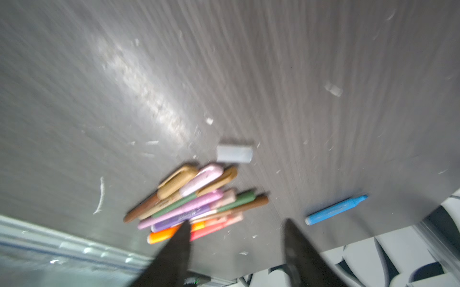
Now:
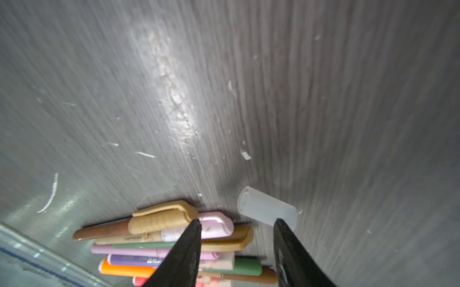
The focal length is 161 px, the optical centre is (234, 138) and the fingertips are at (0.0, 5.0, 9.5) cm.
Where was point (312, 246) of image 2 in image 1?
[279, 166]
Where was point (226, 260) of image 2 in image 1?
[229, 197]
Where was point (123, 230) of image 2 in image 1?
[155, 200]
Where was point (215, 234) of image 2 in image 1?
[212, 177]
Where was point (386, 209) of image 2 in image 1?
[304, 122]
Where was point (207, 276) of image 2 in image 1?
[223, 216]
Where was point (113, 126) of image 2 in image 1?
[129, 131]
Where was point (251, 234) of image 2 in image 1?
[235, 171]
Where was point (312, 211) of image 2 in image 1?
[265, 142]
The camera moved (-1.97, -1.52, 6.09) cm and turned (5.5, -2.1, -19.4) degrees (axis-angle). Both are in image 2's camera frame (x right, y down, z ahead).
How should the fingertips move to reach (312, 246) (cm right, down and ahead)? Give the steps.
In image 1: (279, 166)
Lens distortion: small, but non-square pixels can throw off triangulation
Estimated depth: about 13.9 cm
Right of the camera: about 6.8 cm
Down from the camera: about 8.8 cm
From the fingertips = (right, down, depth) - fingertips = (6.8, 8.8, 13.9) - (0.0, 5.0, 9.5) = (6.8, 3.8, 4.4) cm
Is that point where the fingertips would close? no
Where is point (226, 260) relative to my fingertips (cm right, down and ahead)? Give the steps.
In image 1: (229, 197)
Lens distortion: small
With the camera's turn undone = (229, 197) rotated by (-5.5, 2.1, 19.4) degrees = (212, 210)
Disparity in y = 210 - 260 = -50 px
Pixels from centre = 210 - 138 = 72 px
Depth = (focal length * move down - pixels from centre * move ahead) / disparity = (161 * (-1.52) - 72 * 6.09) / (-50) = (-244.72 - 438.48) / (-50) = -683.2 / (-50) = 13.7 cm
Right of the camera: about -0.7 cm
Down from the camera: about 9.8 cm
From the fingertips = (right, down, depth) - fingertips = (-0.7, 9.8, 13.7) - (0.0, 5.0, 9.5) = (-0.7, 4.8, 4.2) cm
Is that point where the fingertips would close? no
